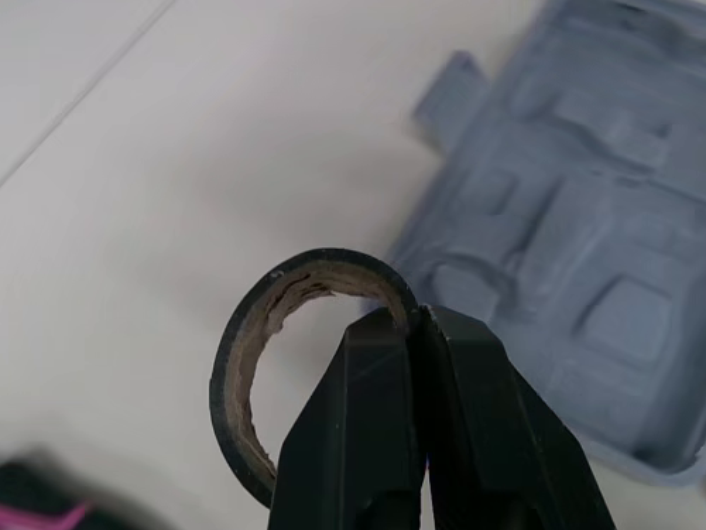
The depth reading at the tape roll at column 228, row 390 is 0.087 meters.
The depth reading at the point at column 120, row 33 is 0.299 meters.
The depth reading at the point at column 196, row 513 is 0.184 meters.
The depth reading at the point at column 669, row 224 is 0.206 meters.
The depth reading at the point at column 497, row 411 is 0.065 meters.
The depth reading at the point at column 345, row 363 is 0.074 meters.
